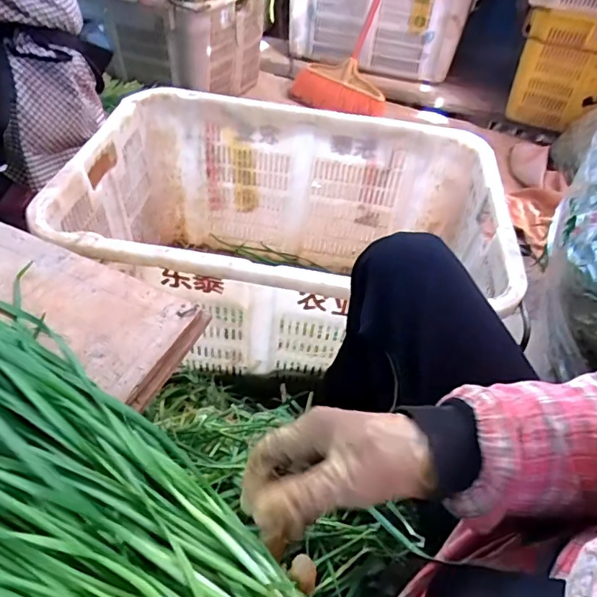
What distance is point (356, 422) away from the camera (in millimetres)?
320

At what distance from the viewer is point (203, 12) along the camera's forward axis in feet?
4.254

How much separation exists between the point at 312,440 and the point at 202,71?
4.573 feet

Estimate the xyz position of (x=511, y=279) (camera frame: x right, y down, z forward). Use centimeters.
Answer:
(27.3, -2.5, 64.6)

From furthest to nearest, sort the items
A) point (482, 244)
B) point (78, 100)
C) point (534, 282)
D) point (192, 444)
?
point (534, 282), point (78, 100), point (482, 244), point (192, 444)

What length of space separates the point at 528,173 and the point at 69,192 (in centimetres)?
125.8

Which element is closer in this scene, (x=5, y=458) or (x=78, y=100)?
(x=5, y=458)

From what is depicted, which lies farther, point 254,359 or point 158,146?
point 158,146

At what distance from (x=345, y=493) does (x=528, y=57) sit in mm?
1500

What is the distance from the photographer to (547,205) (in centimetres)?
132.0

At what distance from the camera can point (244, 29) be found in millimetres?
1503

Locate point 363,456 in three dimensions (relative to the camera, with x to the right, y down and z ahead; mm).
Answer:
(39, 95, 301)

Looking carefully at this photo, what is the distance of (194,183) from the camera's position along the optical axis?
104.3 centimetres

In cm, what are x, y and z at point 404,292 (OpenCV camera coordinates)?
(10.3, -0.6, 48.3)

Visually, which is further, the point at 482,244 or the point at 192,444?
the point at 482,244

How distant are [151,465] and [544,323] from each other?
3.045 feet

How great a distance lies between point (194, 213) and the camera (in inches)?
43.23

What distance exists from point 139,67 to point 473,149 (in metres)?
1.110

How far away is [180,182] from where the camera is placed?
1040 millimetres

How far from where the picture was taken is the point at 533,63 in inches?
55.92

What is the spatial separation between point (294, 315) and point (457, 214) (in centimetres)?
49.1

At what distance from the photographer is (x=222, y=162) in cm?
100.2

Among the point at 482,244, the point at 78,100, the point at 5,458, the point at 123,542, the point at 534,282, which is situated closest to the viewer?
the point at 123,542
